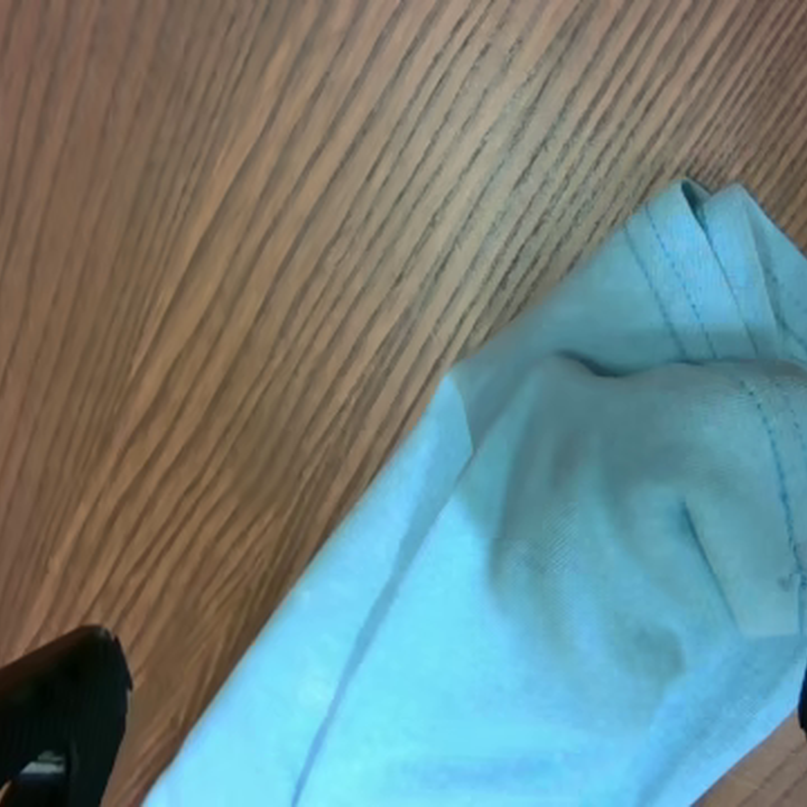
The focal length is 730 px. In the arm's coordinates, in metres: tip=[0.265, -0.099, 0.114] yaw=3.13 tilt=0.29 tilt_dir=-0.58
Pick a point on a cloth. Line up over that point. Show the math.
Cloth: pixel (687, 483)
Where the gripper would land: (551, 456)
Offset right in the picture ≈ 0.030 m
Offset up in the picture ≈ -0.001 m
Picture right, in the arm's axes = (cos(yaw), sin(yaw)) = (cos(3.13), sin(3.13)) = (-1.000, 0.012)
Picture up, in the arm's axes = (-sin(yaw), cos(yaw)) = (-0.012, -1.000)
Move = offset right × picture right + offset up × picture up = 0.030 × (-1.000, 0.012) + (-0.001) × (-0.012, -1.000) = (-0.030, 0.001) m
Target = tip + move = (0.265, -0.099) + (-0.030, 0.001) = (0.235, -0.098) m
Distance to move = √((-0.030)² + 0.001²) = 0.030 m
Lined up to begin with (within 0.02 m)? 0.030 ≥ 0.02, so no
